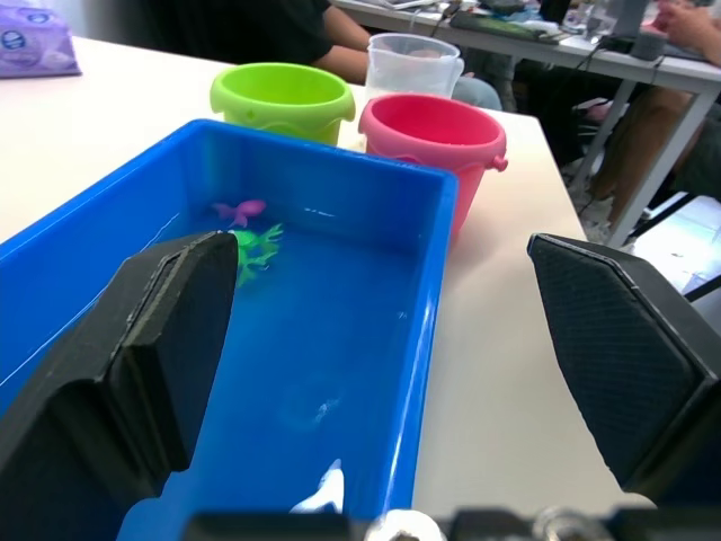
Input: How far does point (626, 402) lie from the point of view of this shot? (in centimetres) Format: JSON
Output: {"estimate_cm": 6.8}
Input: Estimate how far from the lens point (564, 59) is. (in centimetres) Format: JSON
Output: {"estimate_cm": 105.4}
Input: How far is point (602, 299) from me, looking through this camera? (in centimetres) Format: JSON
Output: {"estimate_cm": 7.3}
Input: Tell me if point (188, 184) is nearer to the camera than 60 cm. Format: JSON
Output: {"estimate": true}
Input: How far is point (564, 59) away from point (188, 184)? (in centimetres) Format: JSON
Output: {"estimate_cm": 106.5}
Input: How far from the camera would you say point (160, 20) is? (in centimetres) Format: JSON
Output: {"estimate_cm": 93.7}
